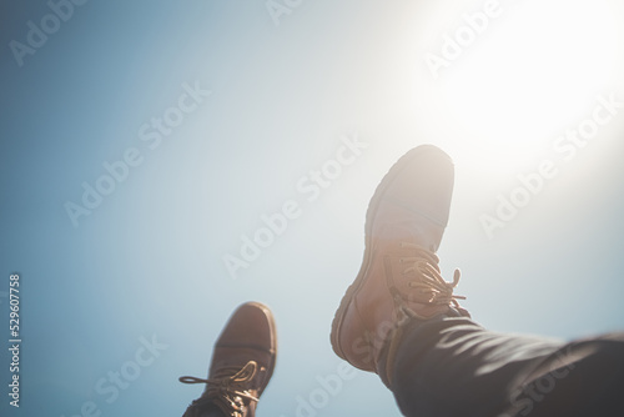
**the hiking boot at (398, 262), width
(1) 10.7 cm (2) 2.4 cm (3) 5.0 cm**
(1) 10.7 cm

**Work out how far the boot sole at (367, 237) is from the hiking boot at (398, 262).
(1) 36.9 cm (2) 4.1 cm (3) 8.5 cm (4) 17.7 cm**
(3) 8.5 cm

**Along its longest axis, how long is the hiking boot at (398, 262)?
(1) 25.6 cm (2) 12.9 cm**
(1) 25.6 cm

